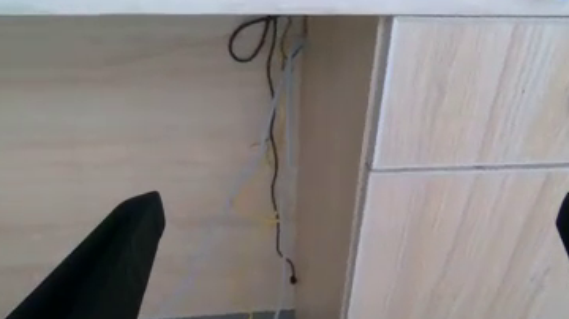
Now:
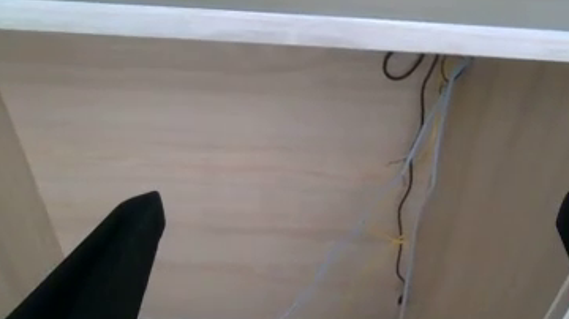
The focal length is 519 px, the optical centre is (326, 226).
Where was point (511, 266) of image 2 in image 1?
[333, 228]
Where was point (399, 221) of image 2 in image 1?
[273, 203]
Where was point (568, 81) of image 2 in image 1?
[343, 43]
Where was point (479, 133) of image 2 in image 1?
[313, 106]
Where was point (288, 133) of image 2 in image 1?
[147, 123]
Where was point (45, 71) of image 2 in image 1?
out of view
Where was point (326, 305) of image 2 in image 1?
[224, 293]
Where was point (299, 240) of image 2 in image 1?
[182, 230]
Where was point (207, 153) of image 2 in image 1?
[69, 150]
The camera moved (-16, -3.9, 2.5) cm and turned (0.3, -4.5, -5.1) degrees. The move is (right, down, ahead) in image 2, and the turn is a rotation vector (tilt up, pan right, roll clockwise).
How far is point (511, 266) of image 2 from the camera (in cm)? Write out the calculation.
Same point in image 1: (333, 228)
Lens distortion: small
Corrected for the turn = (333, 228) rotated by (-0.3, 4.5, 5.1) degrees = (374, 233)
Parallax in x = 374 - 511 = -137 px
Pixels from centre = 374 - 326 = 48 px
Depth = (focal length × move right - pixels from centre × move ahead) / parallax = (519 × (-16) - 48 × 2.5) / (-137) = (-8304 - 120) / (-137) = -8424 / (-137) = 61.5 cm
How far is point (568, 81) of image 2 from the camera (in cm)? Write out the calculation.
Same point in image 1: (343, 43)
Lens distortion: small
Corrected for the turn = (343, 43) rotated by (-0.3, 4.5, 5.1) degrees = (400, 49)
Parallax in x = 400 - 568 = -168 px
Pixels from centre = 400 - 326 = 74 px
Depth = (focal length × move right - pixels from centre × move ahead) / parallax = (519 × (-16) - 74 × 2.5) / (-168) = (-8304 - 185) / (-168) = -8489 / (-168) = 50.5 cm
